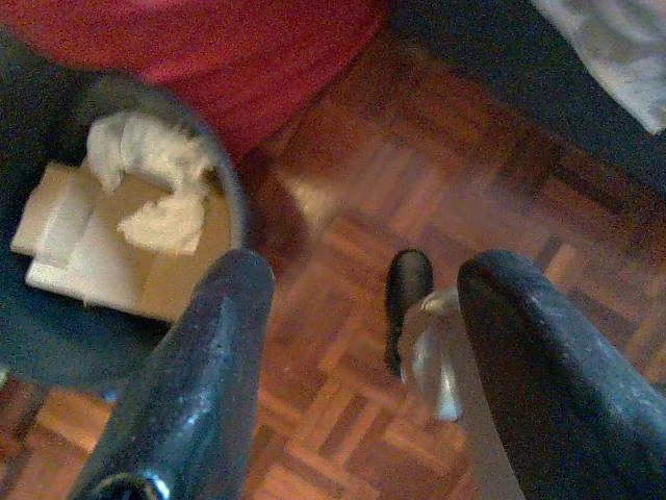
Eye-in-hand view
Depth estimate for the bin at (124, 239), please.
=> 49.7 cm.
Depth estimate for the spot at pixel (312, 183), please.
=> 63.8 cm.
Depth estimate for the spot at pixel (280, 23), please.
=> 37.4 cm.
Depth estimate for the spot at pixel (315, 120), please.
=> 63.2 cm.
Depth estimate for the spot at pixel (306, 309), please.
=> 64.4 cm.
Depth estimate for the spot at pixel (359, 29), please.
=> 49.3 cm.
